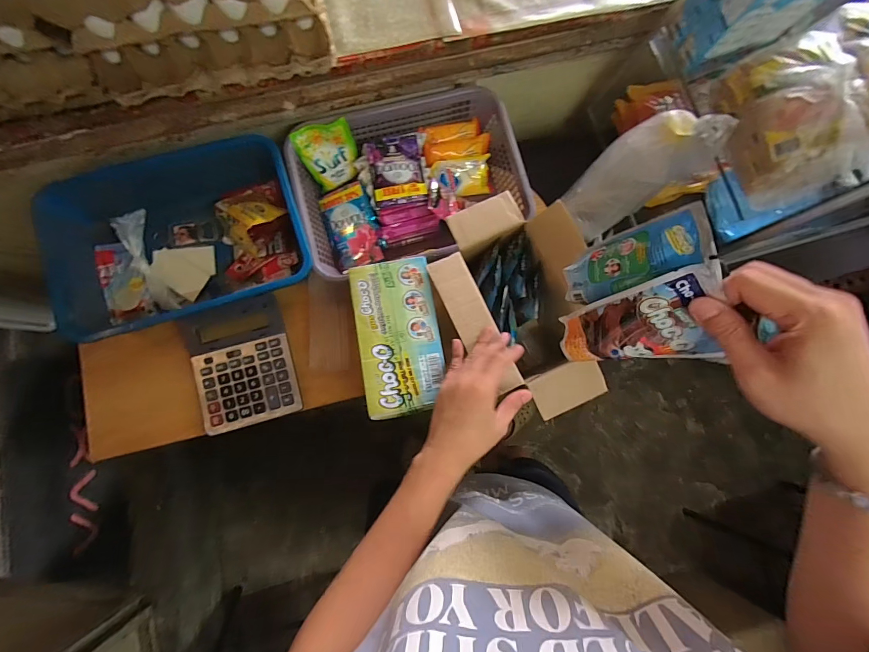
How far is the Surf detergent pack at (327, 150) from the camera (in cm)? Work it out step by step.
Opposite edges: (309, 123), (339, 187)
True size ~ 11.3 cm
Size in pixels = sqrt((339 - 309)**2 + (187 - 123)**2) = 71 px
Focal length ~ 390 px
Depth = focal length * true size / size in pixels = 390 * 11.3 / 71 = 62.1 cm
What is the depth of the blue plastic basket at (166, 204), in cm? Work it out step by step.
Opposite edges: (43, 267), (294, 200)
True size ~ 40.0 cm
Size in pixels = sqrt((294 - 43)**2 + (267 - 200)**2) = 260 px
Depth = focal length * true size / size in pixels = 390 * 40.0 / 260 = 60.0 cm
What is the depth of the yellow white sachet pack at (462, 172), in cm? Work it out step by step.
Opposite edges: (429, 176), (489, 176)
True size ~ 10.1 cm
Size in pixels = 489 - 429 = 60 px
Depth = focal length * true size / size in pixels = 390 * 10.1 / 60 = 65.7 cm
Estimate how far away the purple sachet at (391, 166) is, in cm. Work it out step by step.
Opposite edges: (391, 136), (402, 204)
True size ~ 10.9 cm
Size in pixels = sqrt((402 - 391)**2 + (204 - 136)**2) = 69 px
Depth = focal length * true size / size in pixels = 390 * 10.9 / 69 = 61.6 cm
